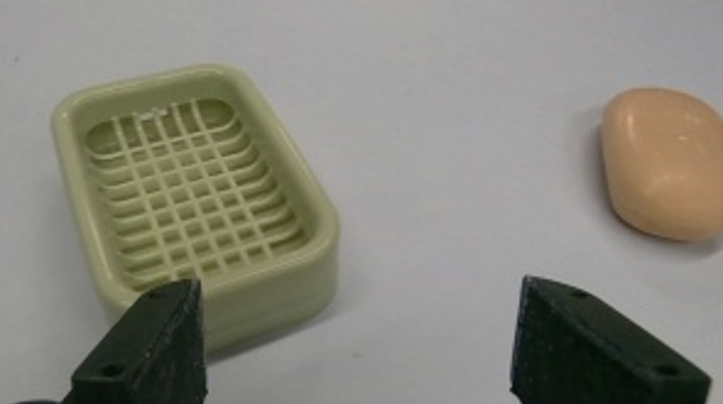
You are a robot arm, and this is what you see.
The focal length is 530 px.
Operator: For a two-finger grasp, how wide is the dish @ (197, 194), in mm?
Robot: 83 millimeters.
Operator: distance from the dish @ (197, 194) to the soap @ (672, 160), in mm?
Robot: 201 millimeters.
